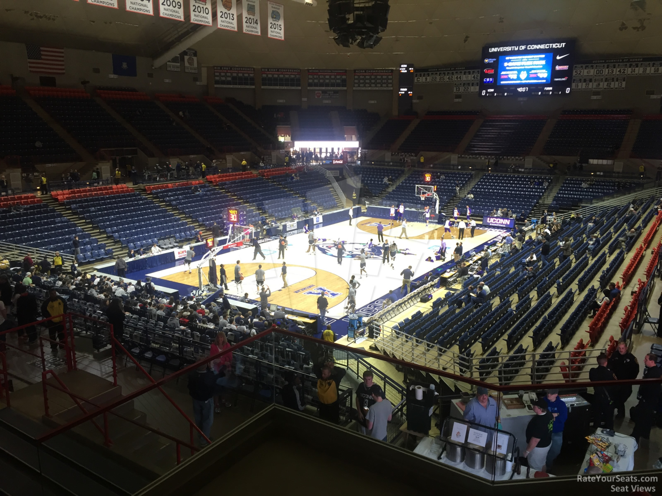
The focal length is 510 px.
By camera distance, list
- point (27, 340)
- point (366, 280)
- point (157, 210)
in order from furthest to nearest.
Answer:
point (157, 210), point (366, 280), point (27, 340)

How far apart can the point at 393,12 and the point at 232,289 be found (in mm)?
22772

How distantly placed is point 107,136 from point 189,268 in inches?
581

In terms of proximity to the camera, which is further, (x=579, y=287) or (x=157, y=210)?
(x=157, y=210)

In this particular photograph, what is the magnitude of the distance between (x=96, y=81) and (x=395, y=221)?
23.3 m

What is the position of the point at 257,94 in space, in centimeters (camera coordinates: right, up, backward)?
(-662, 1375, -4591)

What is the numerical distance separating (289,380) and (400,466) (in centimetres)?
150

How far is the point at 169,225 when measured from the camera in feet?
88.0

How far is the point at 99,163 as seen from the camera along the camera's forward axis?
30797 mm

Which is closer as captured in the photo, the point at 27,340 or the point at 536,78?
the point at 27,340

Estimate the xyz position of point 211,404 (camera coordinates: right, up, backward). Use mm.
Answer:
(-1243, -1630, -5312)

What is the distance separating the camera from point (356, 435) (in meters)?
4.48

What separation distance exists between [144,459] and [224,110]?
135 ft

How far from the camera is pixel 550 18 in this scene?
32.0 metres

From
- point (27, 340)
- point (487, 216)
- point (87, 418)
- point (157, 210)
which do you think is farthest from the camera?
point (487, 216)

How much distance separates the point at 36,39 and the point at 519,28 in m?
30.9

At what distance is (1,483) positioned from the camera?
4.46m

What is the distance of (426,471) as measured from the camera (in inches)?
160

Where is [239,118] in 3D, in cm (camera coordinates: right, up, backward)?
(-774, 1101, -4344)

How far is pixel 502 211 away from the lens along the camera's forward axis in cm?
3359

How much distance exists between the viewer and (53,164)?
29.0 metres

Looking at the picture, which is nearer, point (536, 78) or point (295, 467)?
point (295, 467)

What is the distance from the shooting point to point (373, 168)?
43438 millimetres
